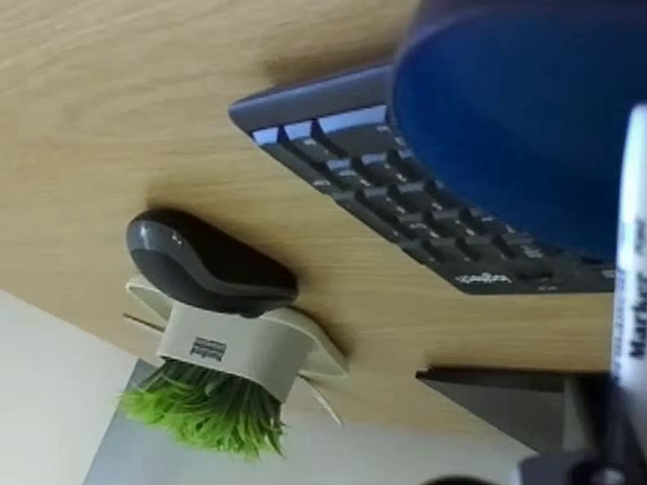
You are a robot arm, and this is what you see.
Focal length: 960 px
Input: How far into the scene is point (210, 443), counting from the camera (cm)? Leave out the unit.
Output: 66.0
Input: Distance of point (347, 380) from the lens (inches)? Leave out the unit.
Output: 30.3
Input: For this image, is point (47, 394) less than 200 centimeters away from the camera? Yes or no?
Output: yes
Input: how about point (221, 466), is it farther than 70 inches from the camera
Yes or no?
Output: no
